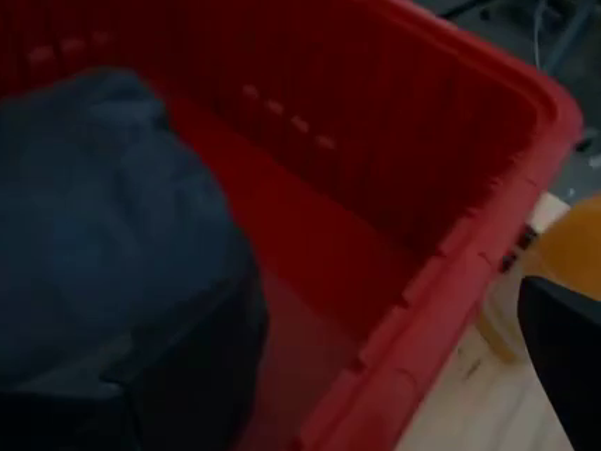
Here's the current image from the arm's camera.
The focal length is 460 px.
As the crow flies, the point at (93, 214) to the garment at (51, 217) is 2.6 centimetres.
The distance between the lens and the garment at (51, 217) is 29.2 centimetres.
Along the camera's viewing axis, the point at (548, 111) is 27.3 centimetres out.
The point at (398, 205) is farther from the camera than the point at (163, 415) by 33.6 centimetres.
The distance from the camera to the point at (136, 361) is 6.7 centimetres.
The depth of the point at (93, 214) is 29.0 centimetres.
